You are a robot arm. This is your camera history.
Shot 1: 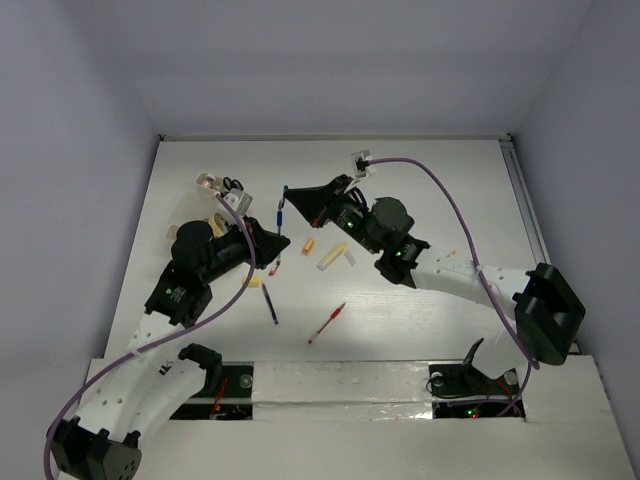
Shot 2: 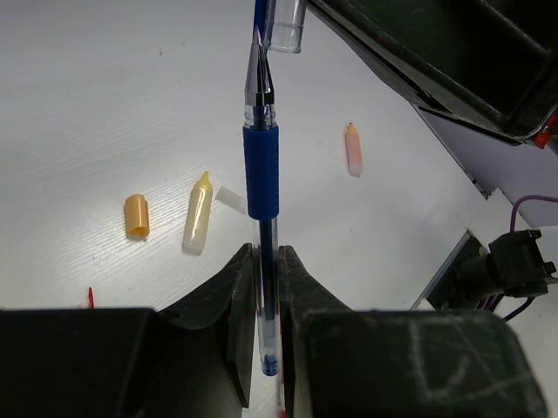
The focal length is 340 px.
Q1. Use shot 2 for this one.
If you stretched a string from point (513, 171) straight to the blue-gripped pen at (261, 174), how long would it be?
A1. 78.1 cm

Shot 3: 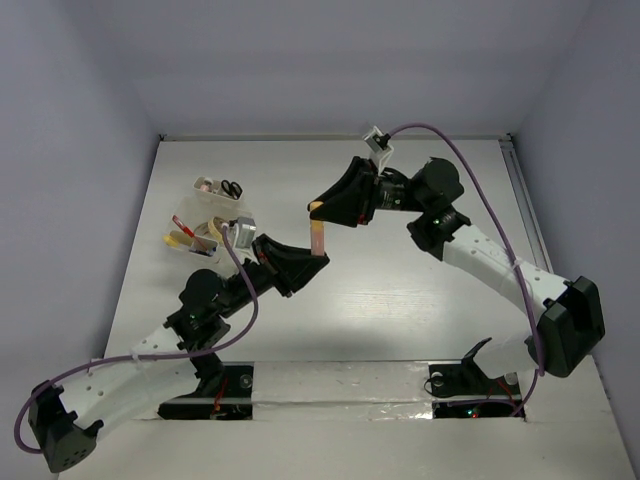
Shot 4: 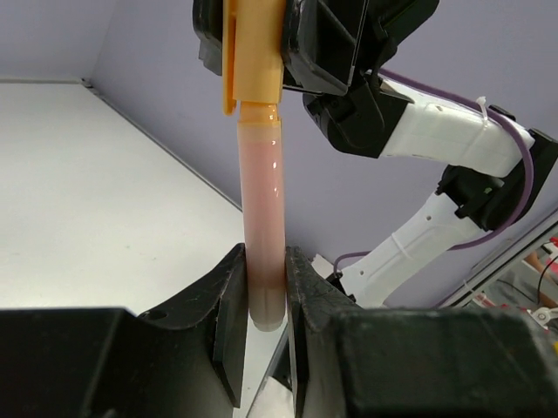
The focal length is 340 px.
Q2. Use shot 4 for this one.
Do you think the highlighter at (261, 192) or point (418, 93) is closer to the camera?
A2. The highlighter at (261, 192)

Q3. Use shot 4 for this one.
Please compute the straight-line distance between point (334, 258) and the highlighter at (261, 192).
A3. 75.0 cm

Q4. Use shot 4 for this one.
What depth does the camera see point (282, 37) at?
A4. 9.6 cm

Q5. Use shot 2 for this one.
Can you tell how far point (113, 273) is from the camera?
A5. 33.6 cm

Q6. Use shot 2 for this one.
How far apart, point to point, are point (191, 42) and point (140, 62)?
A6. 9.5 cm

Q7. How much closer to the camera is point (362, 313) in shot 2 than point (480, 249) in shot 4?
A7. 70.5 cm

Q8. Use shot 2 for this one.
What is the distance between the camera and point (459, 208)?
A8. 65.2 cm

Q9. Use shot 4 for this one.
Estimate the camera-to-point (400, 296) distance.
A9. 83.0 cm

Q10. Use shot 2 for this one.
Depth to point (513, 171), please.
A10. 70.6 cm

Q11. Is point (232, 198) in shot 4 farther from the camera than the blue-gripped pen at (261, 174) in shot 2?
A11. Yes

